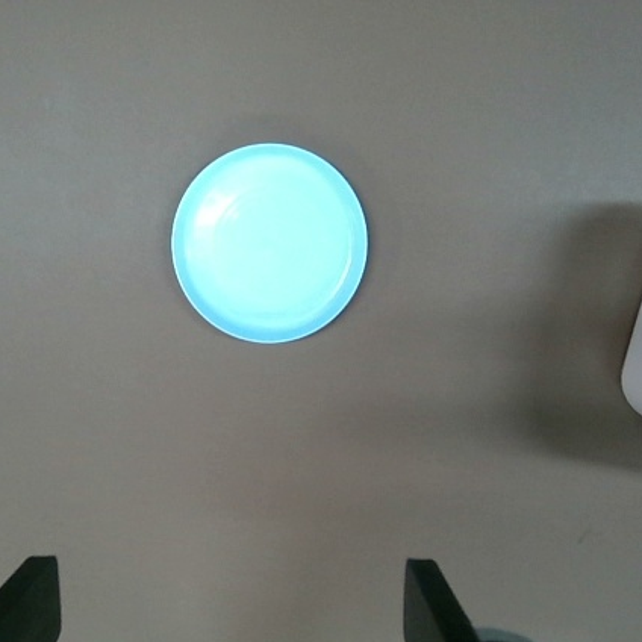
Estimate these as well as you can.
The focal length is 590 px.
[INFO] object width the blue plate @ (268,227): 19 cm
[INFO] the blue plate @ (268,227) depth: 56 cm
